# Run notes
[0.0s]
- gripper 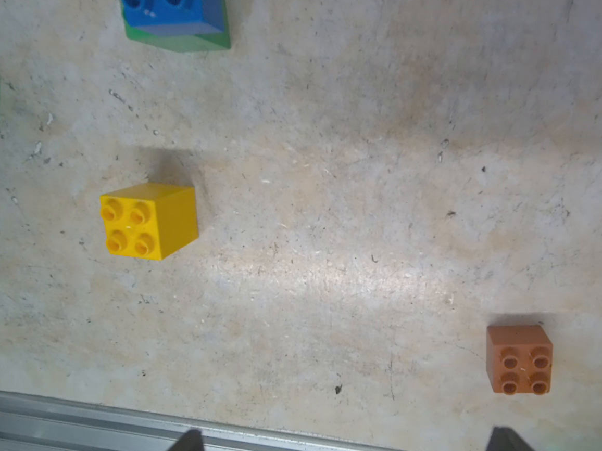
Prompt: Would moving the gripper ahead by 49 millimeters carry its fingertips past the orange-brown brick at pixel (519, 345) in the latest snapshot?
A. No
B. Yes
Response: A

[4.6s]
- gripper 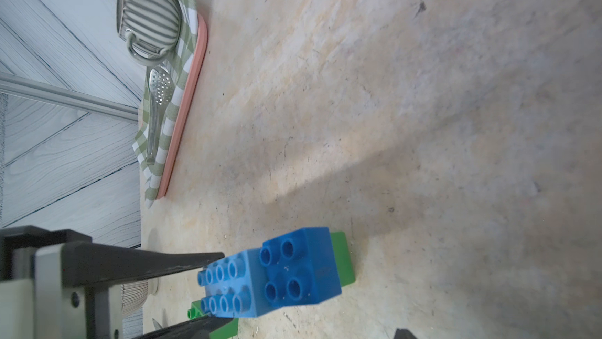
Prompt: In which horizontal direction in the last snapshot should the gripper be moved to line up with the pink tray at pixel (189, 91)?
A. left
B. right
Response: A

